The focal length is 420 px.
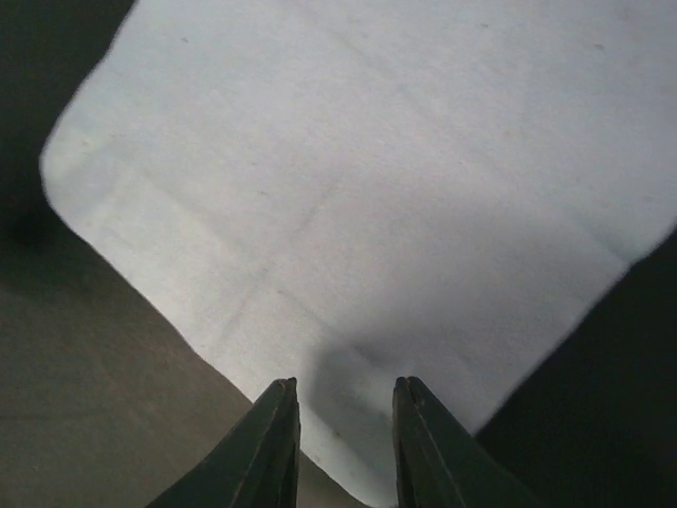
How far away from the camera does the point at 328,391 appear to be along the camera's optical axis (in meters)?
0.102

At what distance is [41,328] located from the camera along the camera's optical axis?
0.125m

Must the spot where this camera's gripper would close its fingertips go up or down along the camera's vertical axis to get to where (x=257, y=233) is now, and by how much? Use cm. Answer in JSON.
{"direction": "up", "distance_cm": 3.9}

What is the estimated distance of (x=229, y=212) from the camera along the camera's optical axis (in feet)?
0.349

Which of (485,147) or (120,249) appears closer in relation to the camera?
(485,147)

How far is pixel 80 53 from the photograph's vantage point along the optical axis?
0.117 m

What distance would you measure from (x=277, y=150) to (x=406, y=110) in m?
0.032

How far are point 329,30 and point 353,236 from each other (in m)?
0.049

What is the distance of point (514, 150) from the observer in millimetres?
88

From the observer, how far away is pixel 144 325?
11.5cm

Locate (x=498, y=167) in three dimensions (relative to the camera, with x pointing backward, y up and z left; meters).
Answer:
(-0.089, 0.019, -0.036)

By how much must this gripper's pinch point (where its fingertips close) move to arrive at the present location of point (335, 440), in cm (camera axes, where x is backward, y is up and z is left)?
(-0.6, -1.2, 0.2)

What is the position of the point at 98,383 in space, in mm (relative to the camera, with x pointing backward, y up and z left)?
(-120, -38, 69)

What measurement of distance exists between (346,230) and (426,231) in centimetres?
1.9

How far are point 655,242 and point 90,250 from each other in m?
0.140

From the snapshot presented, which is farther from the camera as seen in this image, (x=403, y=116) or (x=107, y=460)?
(x=107, y=460)

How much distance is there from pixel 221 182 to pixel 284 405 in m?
0.059

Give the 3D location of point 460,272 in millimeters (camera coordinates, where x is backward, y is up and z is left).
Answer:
(-92, -4, -28)

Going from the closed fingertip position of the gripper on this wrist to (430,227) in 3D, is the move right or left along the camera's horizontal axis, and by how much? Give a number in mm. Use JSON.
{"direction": "right", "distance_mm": 19}

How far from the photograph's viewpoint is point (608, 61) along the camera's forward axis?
0.083 metres

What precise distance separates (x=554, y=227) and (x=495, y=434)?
0.155ft

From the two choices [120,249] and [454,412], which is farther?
[120,249]

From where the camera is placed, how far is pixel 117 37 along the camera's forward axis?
11.3 cm

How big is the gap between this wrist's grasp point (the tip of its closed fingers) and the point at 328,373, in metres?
0.009

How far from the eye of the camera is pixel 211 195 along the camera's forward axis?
107 mm
